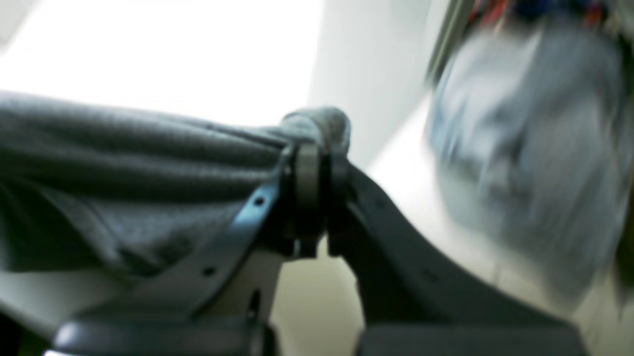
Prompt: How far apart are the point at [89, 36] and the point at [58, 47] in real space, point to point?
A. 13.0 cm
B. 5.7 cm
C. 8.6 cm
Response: B.

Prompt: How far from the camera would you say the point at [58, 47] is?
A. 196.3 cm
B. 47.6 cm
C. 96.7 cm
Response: B.

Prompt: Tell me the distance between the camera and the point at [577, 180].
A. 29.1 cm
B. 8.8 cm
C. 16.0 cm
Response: A.

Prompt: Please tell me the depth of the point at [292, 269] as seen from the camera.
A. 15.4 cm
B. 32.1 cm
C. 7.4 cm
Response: B.

